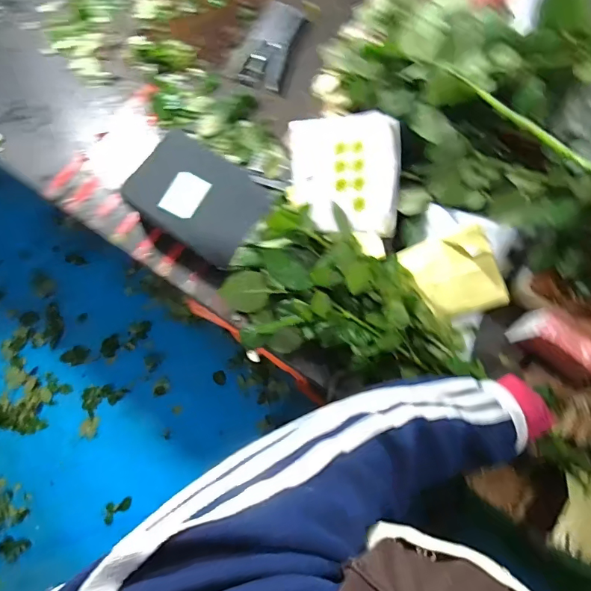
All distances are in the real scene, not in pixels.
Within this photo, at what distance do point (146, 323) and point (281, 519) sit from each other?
4.691ft

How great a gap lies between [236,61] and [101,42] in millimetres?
286

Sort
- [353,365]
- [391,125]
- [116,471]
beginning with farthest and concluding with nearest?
1. [116,471]
2. [391,125]
3. [353,365]

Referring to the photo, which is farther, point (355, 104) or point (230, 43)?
point (230, 43)

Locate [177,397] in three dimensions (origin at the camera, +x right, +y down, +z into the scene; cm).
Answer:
(-39.9, 34.4, 148.0)

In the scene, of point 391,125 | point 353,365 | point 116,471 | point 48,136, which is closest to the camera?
point 353,365

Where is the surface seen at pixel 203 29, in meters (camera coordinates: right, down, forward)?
(-0.177, -0.513, 0.847)

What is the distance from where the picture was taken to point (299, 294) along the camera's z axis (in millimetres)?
626

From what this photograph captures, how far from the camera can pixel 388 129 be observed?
0.652m

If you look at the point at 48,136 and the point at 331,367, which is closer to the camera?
the point at 331,367

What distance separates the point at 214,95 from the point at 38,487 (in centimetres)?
130.3

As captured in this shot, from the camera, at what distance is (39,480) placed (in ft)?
4.549

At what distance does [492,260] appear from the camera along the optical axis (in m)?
0.631

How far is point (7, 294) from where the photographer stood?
157.8 cm

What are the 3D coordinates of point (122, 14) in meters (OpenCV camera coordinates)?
(-0.343, -0.557, 0.872)

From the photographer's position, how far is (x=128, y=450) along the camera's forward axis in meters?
1.444

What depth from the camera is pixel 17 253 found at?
5.403ft

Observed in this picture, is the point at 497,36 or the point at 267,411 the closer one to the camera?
the point at 497,36

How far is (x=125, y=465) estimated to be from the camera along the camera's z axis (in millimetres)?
1439

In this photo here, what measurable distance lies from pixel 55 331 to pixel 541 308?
151.7 cm

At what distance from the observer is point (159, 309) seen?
1.504 m

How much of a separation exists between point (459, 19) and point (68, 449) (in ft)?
5.073

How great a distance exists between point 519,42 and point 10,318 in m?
1.677
